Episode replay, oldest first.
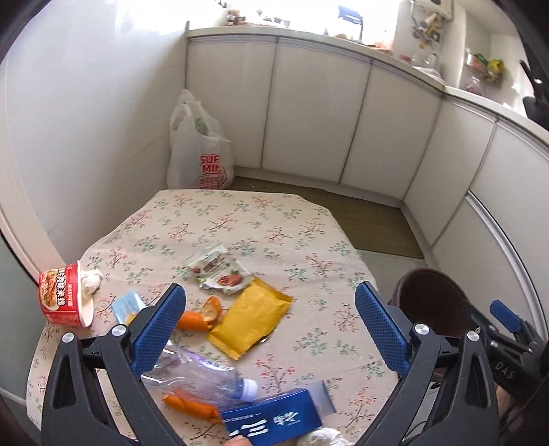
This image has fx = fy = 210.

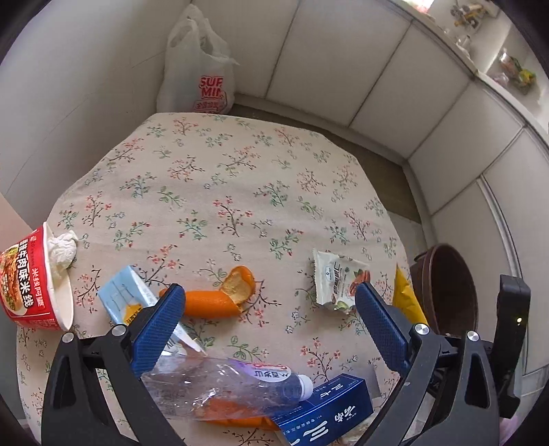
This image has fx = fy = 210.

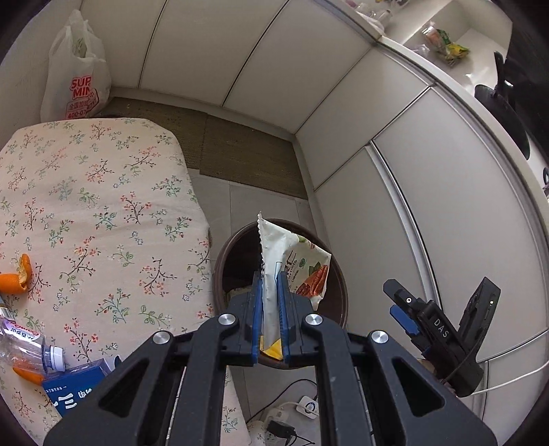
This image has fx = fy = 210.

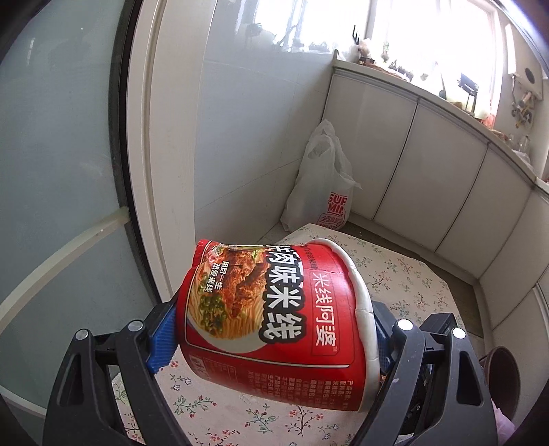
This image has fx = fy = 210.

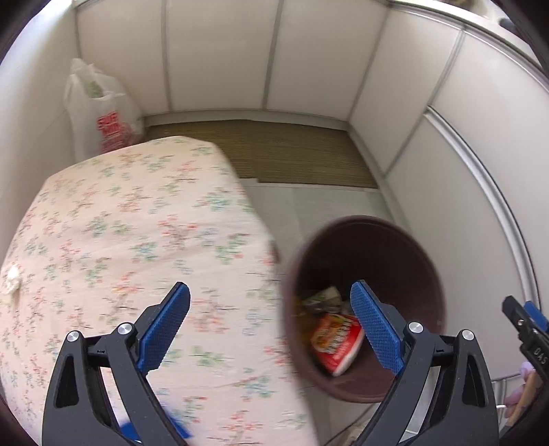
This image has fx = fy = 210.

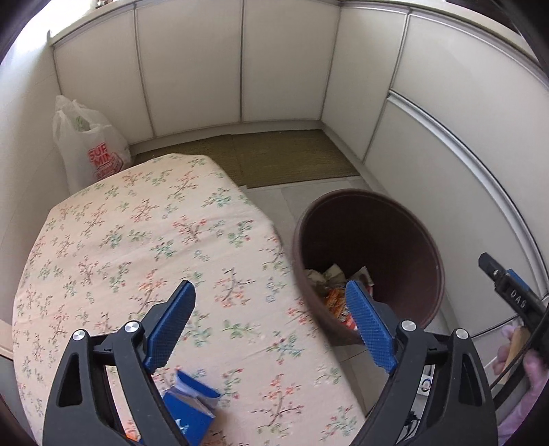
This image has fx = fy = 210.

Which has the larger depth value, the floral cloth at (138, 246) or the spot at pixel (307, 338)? The floral cloth at (138, 246).
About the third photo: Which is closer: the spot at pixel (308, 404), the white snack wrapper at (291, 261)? The white snack wrapper at (291, 261).
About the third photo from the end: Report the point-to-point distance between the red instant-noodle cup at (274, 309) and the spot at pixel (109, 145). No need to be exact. 167 millimetres.
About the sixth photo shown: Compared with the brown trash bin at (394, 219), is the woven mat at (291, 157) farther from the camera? Yes.
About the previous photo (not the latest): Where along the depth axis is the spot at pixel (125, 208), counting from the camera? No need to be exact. 274 millimetres.
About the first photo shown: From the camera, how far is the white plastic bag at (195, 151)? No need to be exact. 763 millimetres.
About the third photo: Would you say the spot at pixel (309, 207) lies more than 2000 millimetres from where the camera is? No.
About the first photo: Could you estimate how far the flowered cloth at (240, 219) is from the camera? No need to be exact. 460 millimetres.
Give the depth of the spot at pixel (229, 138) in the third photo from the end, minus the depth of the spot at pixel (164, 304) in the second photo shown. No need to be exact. 330 millimetres.
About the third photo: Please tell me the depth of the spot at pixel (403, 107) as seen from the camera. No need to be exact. 489 millimetres.
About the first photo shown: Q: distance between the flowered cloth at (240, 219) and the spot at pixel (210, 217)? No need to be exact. 66 millimetres.
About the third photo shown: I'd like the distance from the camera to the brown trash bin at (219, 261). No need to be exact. 287 millimetres.
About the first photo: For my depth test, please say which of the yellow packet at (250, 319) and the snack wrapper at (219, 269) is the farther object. The snack wrapper.
